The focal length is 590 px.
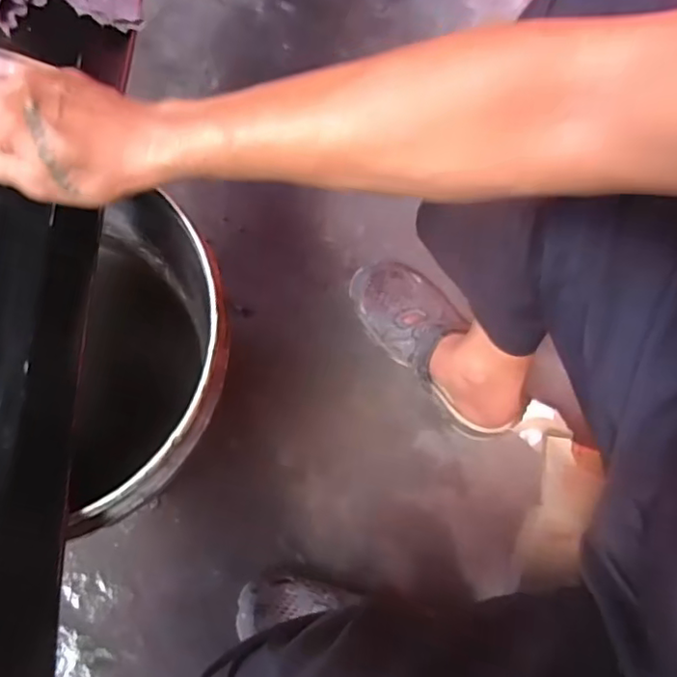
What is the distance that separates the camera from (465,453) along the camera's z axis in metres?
0.79

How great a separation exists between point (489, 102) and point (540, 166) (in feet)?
0.14

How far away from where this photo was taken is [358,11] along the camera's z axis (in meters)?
0.96

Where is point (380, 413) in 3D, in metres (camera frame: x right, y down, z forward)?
(0.049, 0.098, 0.794)

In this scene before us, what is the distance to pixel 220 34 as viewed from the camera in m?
0.91

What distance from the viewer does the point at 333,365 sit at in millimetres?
794

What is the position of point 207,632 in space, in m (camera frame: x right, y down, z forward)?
(-0.148, 0.329, 0.647)

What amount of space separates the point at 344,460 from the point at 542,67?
0.55m

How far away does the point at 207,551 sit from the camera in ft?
2.27

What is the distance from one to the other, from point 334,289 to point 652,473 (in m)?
0.46

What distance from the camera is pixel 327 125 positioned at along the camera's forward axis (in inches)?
13.46

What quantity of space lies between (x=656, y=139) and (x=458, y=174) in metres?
0.09

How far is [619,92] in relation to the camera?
0.30 metres

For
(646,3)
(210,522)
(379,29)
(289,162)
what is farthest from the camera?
(379,29)

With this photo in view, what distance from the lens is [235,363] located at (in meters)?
0.76

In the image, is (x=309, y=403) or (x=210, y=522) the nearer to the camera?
(x=210, y=522)

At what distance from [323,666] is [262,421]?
1.640 feet

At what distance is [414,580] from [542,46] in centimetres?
60.0

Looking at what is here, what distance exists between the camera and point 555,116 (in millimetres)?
324

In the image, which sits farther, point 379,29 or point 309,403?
point 379,29

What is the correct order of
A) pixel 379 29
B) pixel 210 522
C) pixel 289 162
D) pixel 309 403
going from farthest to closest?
pixel 379 29, pixel 309 403, pixel 210 522, pixel 289 162

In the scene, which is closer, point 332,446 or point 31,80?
point 31,80

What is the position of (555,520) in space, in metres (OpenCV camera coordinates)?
(0.192, 0.166, 0.583)
